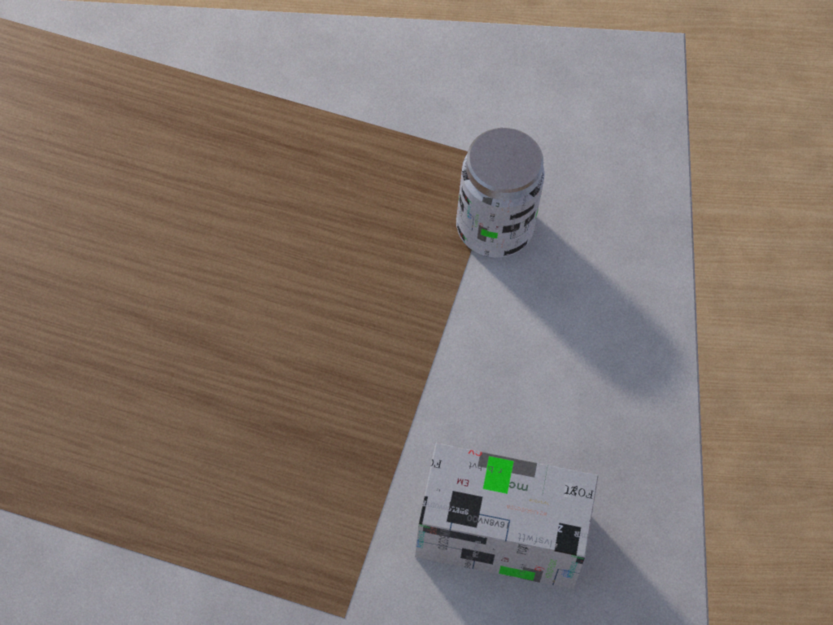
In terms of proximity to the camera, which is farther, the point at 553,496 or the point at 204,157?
the point at 204,157

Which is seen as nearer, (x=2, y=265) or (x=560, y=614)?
(x=560, y=614)

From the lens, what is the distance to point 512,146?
1.379 m

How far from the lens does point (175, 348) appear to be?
1.406m

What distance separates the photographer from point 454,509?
127.5 cm

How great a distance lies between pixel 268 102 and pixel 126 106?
0.122 meters

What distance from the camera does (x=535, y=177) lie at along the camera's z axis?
1.368 metres

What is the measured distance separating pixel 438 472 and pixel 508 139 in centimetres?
27.6

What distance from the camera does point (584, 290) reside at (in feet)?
4.742

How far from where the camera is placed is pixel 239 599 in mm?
1314

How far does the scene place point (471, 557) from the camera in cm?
130.9

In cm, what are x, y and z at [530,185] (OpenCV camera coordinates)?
(8.9, -9.9, 136.6)

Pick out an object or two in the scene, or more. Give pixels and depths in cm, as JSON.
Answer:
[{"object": "box", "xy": [506, 516], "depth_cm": 127.4}]

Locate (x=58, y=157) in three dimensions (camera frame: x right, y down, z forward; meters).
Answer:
(-0.302, -0.131, 1.484)

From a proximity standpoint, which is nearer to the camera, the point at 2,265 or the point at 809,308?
the point at 2,265

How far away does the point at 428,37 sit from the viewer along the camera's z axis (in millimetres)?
1555

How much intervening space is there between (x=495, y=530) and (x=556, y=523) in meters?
0.044

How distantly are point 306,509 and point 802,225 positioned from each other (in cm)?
112.9
